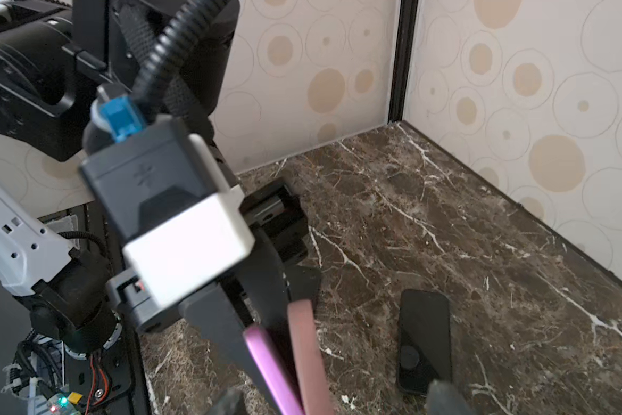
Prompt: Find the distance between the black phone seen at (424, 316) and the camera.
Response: Approximately 54.2cm.

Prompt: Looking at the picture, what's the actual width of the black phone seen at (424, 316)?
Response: Approximately 7.4cm.

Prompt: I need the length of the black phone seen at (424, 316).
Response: Approximately 14.6cm.

